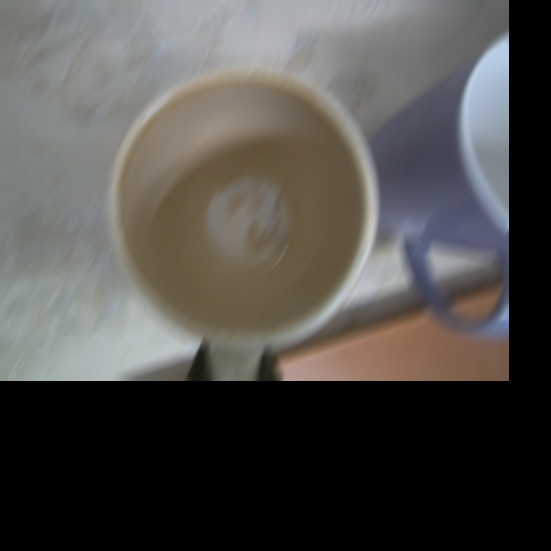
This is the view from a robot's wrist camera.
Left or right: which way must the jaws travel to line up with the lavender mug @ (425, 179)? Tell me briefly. Aligning the TCP with the lavender mug @ (425, 179) requires a shift to the right.
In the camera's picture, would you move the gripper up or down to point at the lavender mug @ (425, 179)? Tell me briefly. In image space, the end effector points at the lavender mug @ (425, 179) after moving up.
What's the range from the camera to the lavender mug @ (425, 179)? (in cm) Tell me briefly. From where the picture was taken, the lavender mug @ (425, 179) is about 10.7 centimetres away.
